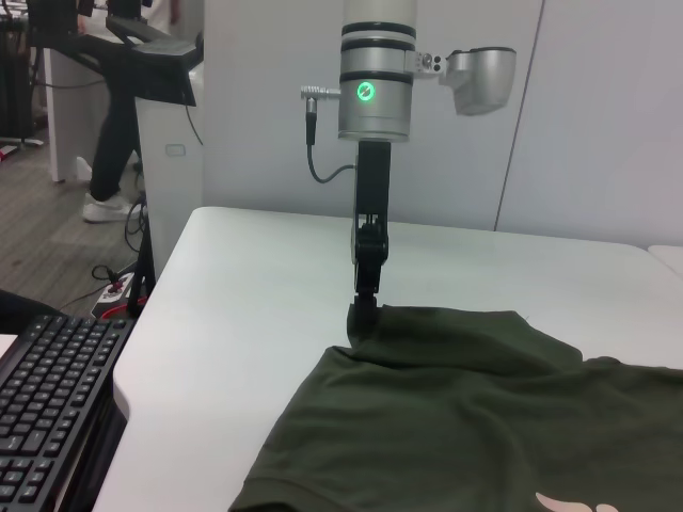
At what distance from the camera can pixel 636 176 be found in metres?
0.828

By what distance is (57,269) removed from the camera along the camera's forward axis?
6.918 feet

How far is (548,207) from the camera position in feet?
2.773

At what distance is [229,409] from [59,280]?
1.815 meters

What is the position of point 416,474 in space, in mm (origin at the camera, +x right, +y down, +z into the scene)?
(41, 128, 388)

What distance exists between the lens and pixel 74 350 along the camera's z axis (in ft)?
2.533

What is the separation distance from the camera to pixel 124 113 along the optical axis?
1.734 meters

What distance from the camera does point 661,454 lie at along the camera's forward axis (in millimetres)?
430

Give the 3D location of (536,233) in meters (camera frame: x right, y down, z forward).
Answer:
(0.249, -0.035, 0.857)

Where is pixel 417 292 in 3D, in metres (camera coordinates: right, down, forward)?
(0.068, 0.033, 0.629)

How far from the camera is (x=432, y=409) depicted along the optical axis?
0.446m

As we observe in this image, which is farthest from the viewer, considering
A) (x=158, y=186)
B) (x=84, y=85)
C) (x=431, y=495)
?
(x=84, y=85)

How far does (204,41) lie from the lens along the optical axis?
75.0cm

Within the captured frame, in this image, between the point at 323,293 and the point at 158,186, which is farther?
the point at 158,186

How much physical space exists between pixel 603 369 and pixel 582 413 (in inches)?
2.48

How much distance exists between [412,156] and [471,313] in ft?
0.915

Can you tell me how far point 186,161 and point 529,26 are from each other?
42.11 inches

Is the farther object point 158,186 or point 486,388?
point 158,186

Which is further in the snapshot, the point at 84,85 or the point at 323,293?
the point at 84,85

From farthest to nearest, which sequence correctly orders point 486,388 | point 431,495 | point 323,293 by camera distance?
point 323,293, point 486,388, point 431,495

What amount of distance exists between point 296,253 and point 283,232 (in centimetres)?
6.6

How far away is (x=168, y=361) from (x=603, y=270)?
1.645 ft

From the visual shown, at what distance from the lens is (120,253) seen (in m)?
2.272
